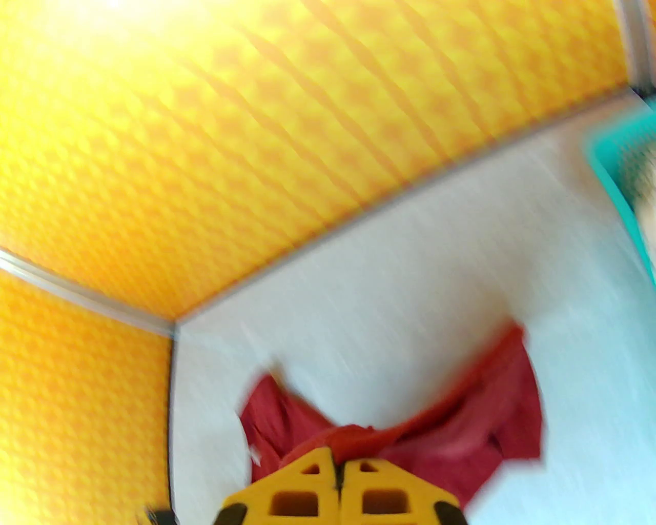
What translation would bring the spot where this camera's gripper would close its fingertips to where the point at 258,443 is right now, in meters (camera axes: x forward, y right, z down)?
(0.405, -0.112, 0.212)

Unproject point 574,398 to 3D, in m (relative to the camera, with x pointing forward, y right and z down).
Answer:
(0.247, 0.238, 0.114)

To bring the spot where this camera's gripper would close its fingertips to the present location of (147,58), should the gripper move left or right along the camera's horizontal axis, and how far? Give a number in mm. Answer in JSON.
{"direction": "left", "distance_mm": 204}

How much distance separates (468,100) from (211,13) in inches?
12.46

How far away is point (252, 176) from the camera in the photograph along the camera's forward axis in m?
0.462

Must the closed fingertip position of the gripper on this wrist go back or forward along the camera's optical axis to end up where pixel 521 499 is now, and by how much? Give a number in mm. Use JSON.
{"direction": "forward", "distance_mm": 147}

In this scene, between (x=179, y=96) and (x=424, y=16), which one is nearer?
(x=424, y=16)

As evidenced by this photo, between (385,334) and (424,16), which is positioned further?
(385,334)

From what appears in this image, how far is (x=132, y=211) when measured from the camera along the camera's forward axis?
19.49 inches

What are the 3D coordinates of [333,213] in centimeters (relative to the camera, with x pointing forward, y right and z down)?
(54.1, 1.0, -10.4)

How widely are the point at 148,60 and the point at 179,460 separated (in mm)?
750

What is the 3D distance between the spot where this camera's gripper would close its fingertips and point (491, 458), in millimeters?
285

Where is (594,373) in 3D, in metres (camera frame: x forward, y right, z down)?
(0.241, 0.257, 0.090)

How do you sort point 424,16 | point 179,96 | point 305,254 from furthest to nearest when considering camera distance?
point 305,254
point 179,96
point 424,16

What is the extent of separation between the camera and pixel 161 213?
1.669ft

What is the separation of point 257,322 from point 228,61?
438mm

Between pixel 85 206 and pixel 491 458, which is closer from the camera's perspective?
pixel 491 458

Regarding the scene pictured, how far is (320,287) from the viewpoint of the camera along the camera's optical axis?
21.06 inches

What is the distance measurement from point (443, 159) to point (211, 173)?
0.327 meters

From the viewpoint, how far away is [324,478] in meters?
0.071

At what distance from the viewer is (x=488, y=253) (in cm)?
37.2

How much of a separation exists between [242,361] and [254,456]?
0.176 meters

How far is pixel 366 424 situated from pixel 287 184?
34.3cm

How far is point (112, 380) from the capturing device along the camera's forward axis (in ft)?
2.189

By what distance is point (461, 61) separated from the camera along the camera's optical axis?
0.308 m

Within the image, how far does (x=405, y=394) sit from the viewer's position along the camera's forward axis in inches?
15.03

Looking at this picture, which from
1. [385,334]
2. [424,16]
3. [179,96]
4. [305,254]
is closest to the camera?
[424,16]
